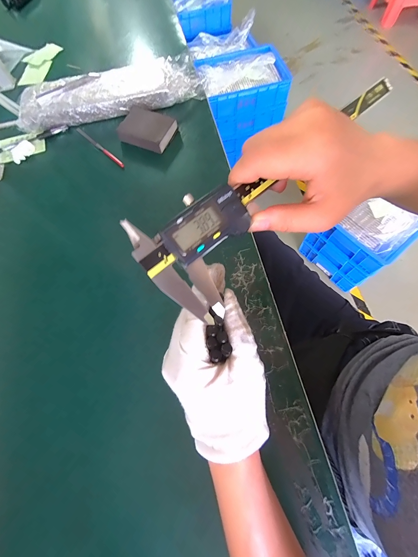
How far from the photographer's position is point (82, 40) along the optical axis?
113.1 cm

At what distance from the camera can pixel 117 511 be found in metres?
0.440

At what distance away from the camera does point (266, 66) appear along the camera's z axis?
3.416 ft

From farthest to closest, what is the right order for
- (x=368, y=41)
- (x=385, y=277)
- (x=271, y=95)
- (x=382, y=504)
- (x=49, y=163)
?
(x=368, y=41)
(x=385, y=277)
(x=271, y=95)
(x=49, y=163)
(x=382, y=504)

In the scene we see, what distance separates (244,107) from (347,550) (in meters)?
1.274

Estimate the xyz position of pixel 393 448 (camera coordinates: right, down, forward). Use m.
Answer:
(0.150, 0.138, 0.198)

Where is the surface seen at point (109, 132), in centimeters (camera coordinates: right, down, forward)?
(-21.5, -31.4, 52.4)

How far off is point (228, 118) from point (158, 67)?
638 mm

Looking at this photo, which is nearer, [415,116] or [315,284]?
[315,284]

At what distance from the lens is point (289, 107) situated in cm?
155.0

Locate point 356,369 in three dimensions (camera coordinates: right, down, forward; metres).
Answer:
(0.198, 0.123, 0.327)

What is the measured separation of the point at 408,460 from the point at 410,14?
2.772m

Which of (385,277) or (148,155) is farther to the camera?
(385,277)

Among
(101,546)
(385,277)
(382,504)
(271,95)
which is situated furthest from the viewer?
(385,277)

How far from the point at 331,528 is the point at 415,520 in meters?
0.128

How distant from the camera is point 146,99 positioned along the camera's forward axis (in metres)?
0.479

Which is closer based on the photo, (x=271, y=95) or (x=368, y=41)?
(x=271, y=95)

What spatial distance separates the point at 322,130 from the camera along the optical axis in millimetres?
144

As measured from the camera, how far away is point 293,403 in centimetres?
29.3

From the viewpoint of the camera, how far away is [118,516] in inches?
16.87

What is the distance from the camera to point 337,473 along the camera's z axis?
299 millimetres

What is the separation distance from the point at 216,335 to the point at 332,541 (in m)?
0.270

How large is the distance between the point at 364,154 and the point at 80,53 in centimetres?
160.0
